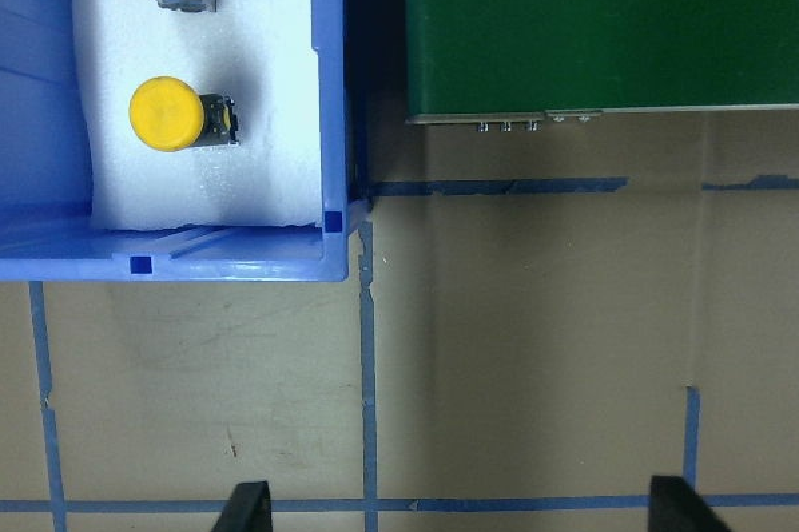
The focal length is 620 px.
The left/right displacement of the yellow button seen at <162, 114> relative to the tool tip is 14.0 cm to the left.
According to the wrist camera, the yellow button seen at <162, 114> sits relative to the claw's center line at 12.3 cm up.
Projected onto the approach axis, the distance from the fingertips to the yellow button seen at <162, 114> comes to 17.6 cm.
